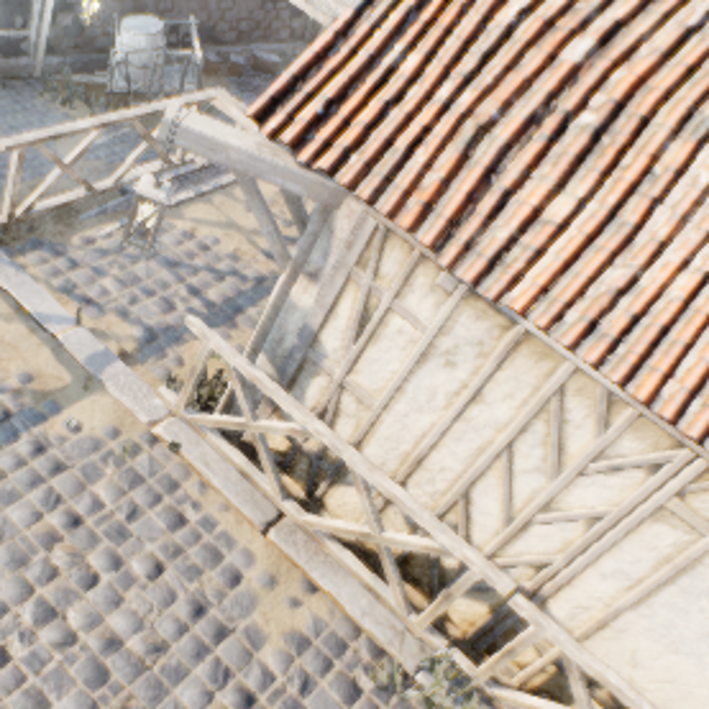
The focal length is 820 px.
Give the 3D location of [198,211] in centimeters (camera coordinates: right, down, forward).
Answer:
(-207, -184, 1053)

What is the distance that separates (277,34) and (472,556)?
19624mm

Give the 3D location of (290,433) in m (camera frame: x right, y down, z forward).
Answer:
(-0.59, 0.69, 7.04)

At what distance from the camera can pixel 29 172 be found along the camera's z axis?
1506 cm

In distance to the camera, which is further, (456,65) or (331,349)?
(331,349)

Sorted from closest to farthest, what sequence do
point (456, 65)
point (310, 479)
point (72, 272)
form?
point (456, 65) < point (310, 479) < point (72, 272)

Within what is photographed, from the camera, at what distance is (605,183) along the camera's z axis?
6.06 metres

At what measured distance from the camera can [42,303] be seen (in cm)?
805

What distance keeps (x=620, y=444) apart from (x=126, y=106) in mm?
15454

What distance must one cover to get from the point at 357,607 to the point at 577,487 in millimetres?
2151

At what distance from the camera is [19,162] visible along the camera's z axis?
8077mm

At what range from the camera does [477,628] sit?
722 cm

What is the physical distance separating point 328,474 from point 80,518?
224cm

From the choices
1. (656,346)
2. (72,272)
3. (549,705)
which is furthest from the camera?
(72,272)

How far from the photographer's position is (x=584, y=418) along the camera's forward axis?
6.05 metres

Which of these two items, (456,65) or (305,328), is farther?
(305,328)

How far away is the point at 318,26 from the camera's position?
23.6 m

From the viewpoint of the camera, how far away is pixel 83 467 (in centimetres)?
693

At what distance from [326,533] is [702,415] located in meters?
3.19

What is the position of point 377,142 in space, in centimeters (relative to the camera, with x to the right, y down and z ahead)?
(11, -151, 614)

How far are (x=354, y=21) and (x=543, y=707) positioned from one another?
216 inches

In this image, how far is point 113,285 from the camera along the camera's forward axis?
8815 millimetres

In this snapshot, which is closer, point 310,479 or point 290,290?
point 290,290
